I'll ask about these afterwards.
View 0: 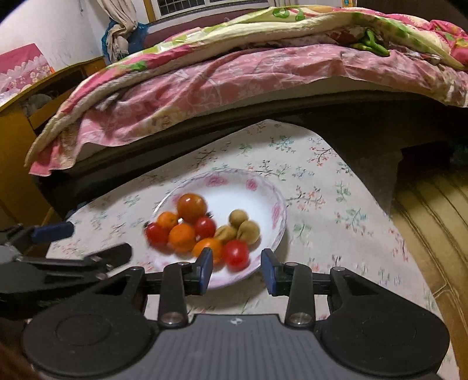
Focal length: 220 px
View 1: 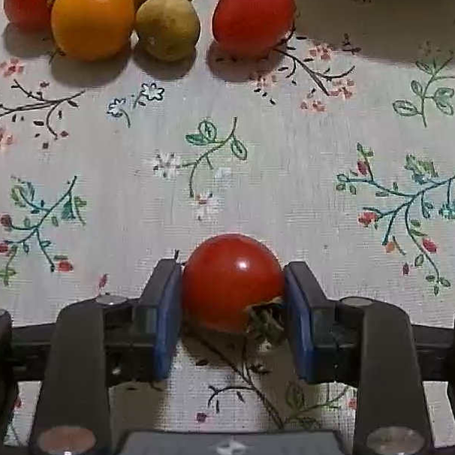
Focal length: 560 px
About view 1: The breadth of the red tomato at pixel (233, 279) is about 3 centimetres.
